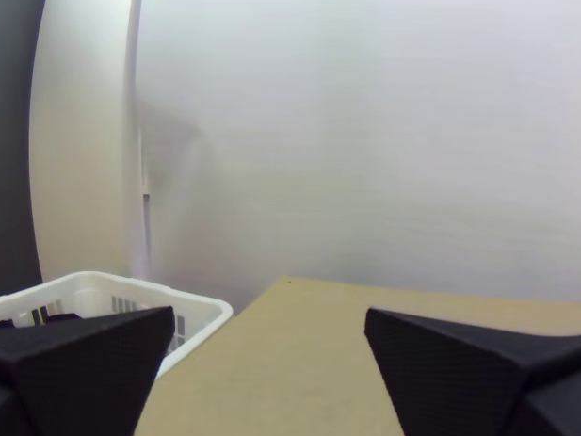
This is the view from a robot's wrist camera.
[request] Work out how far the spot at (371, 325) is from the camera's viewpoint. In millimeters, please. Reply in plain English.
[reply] Its depth is about 102 mm.
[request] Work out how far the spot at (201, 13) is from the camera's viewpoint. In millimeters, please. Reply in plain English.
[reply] Its depth is about 626 mm.
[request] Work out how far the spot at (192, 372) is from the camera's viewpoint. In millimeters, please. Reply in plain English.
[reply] Its depth is about 304 mm.
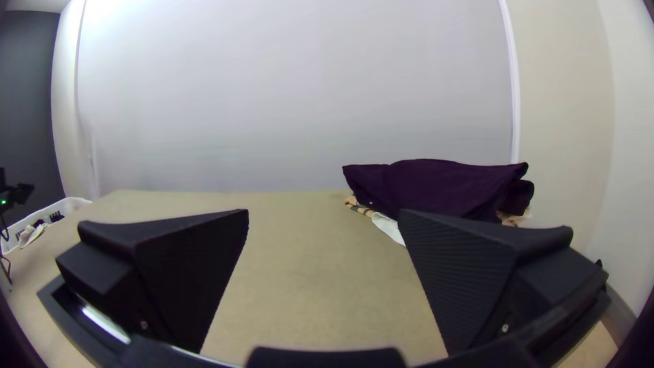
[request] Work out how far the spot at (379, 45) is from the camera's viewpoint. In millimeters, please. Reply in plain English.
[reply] Its depth is about 577 mm.
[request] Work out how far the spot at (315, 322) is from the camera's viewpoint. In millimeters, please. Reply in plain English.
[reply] Its depth is about 195 mm.
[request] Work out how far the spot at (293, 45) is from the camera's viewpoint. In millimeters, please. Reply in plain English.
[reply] Its depth is about 594 mm.
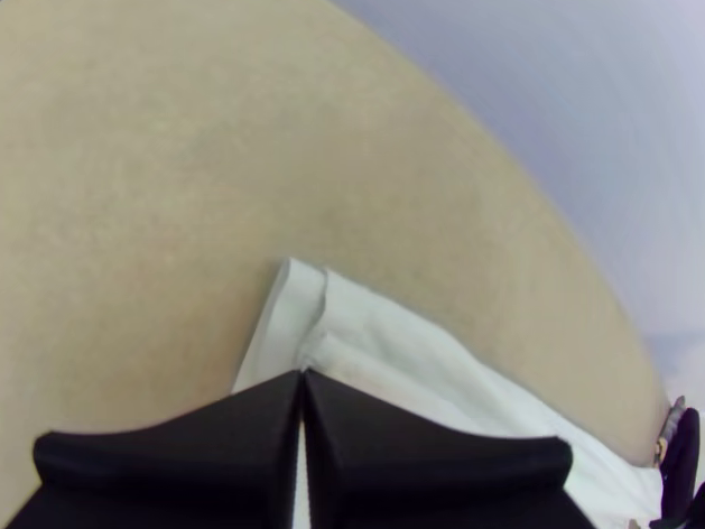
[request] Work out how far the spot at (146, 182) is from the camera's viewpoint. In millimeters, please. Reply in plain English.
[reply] Its depth is about 140 mm.
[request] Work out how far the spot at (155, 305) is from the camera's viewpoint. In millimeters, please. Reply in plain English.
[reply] Its depth is about 135 mm.
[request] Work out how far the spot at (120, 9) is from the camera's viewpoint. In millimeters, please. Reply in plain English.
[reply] Its depth is about 141 mm.
